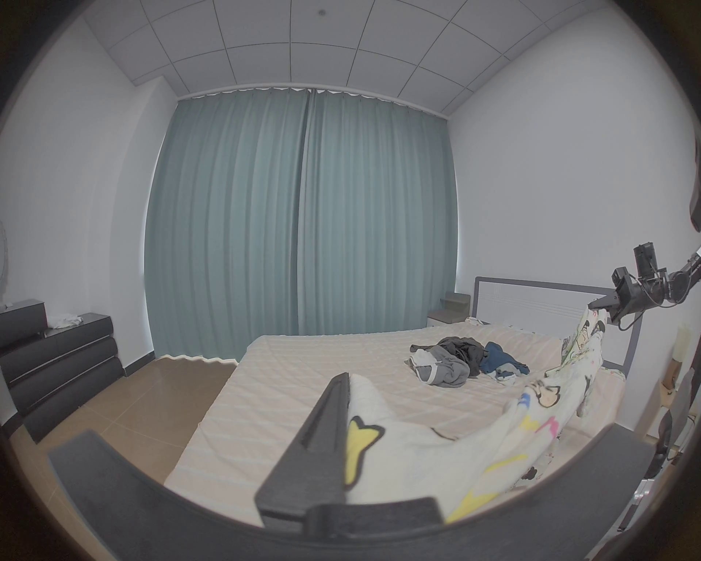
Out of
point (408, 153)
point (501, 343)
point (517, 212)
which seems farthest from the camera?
point (408, 153)

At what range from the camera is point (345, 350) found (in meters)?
1.129

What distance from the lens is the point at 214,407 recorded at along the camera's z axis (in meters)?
0.524

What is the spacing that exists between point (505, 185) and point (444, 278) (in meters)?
1.145

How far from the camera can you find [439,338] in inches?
49.71

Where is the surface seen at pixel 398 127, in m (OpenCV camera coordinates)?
(0.545, -1.703, 1.720)

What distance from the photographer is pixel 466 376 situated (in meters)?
0.700

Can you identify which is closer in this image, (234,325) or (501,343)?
(501,343)

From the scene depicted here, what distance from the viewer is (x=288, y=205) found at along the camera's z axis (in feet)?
5.058

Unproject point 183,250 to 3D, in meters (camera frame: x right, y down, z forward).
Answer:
(-1.542, -0.274, 1.379)

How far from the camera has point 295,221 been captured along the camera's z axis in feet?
5.136

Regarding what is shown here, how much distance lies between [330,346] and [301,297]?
1.913 feet

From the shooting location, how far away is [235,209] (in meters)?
1.459

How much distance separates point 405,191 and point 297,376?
1.850 m

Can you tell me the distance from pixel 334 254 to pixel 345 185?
65.8cm

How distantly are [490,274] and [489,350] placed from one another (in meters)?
0.985

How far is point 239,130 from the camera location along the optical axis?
54.59 inches

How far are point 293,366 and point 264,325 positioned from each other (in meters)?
0.819

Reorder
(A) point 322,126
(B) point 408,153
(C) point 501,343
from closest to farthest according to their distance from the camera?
(C) point 501,343 < (A) point 322,126 < (B) point 408,153

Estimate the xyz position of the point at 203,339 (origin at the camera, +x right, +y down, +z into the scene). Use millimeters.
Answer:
(-1415, 578, 1499)

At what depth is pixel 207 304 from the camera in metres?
1.477

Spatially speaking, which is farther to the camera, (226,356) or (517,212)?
(226,356)

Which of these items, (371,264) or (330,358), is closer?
(330,358)
